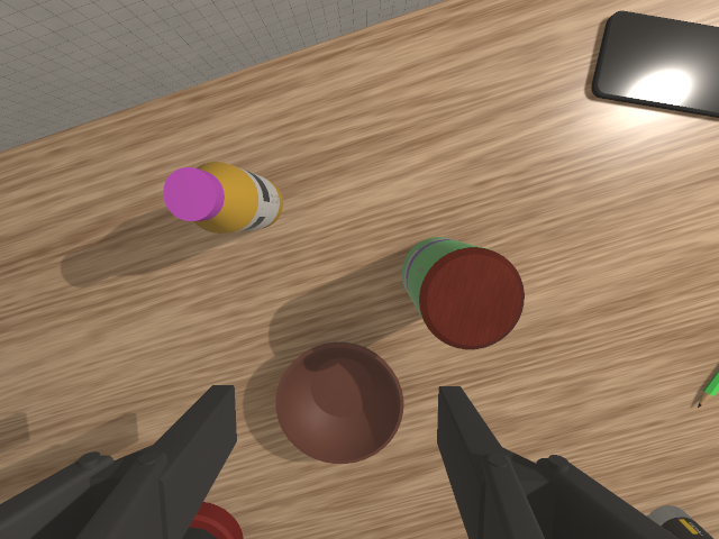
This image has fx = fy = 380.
Query: Is the can seen at [463, 292] positioned to the left or right of the gripper in this frame?
Result: Right
Query: Could you estimate how far the bowl seen at [339, 403] is from the fingertips of the gripper? Give it in centimeters.
Result: 24cm
Query: how far r the fingers from the bottle seen at [223, 198]
Give it in centimeters.
Result: 14cm
Query: Would lining up on the phone seen at [658, 63] mean heading right? True or false?
Result: True
Query: For the tool to point directly at the phone seen at [658, 63], does it move up or down in the camera picture?
Result: Up
Query: What movement along the gripper's own three axes takes its tips to the spot at [442, 477]? Give it in centimeters.
Result: Right: 9cm, down: 19cm, forward: 22cm
